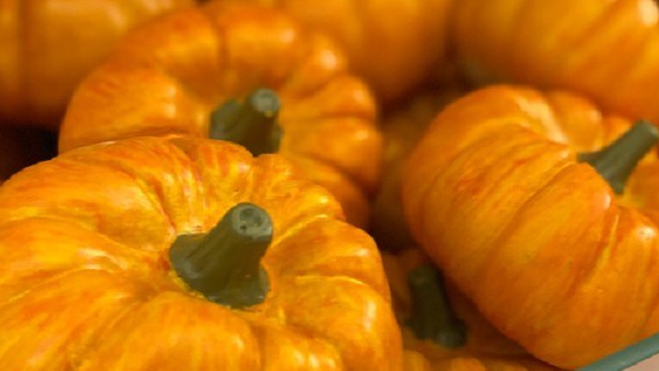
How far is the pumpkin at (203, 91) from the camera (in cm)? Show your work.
Opposite edges: (73, 93), (382, 169)
Physical size: about 7.8 cm
Size in the image = sqrt((382 - 73)^2 + (169 - 93)^2) = 318 px
Focal length: about 1000 px
Depth = focal length * physical size / size in the image = 1000 * 7.8 / 318 = 24.5 cm
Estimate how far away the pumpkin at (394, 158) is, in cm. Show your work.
Opposite edges: (442, 87), (384, 249)
Physical size: about 5.0 cm
Size in the image = sqrt((442 - 384)^2 + (249 - 87)^2) = 172 px
Depth = focal length * physical size / size in the image = 1000 * 5.0 / 172 = 29.1 cm
